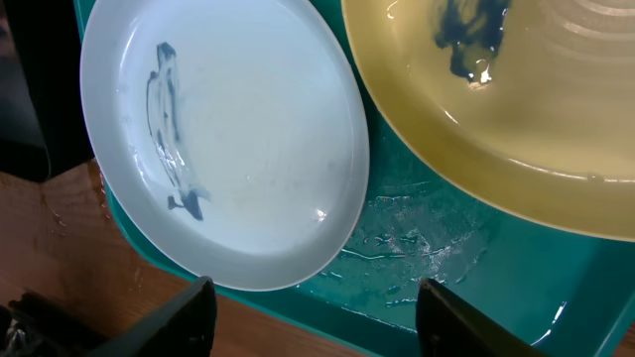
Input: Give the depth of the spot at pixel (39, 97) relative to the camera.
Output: 193 mm.
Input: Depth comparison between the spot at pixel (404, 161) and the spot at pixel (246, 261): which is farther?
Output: The spot at pixel (246, 261).
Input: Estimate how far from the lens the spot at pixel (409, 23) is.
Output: 130 mm.
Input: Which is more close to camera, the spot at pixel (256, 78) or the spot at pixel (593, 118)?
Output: The spot at pixel (593, 118).
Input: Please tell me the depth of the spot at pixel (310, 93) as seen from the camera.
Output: 158 mm.
